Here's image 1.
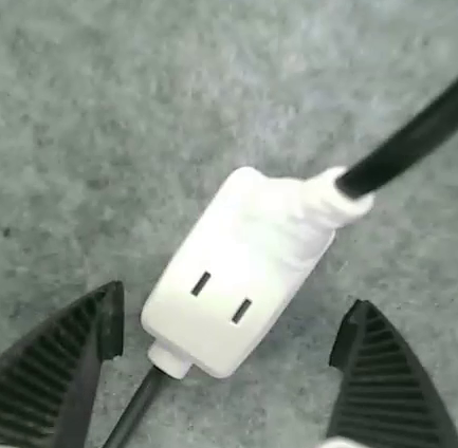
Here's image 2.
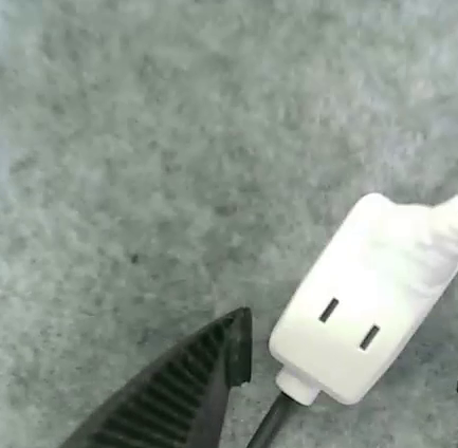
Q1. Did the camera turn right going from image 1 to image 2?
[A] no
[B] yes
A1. A

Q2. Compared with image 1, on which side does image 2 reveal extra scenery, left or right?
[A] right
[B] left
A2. B

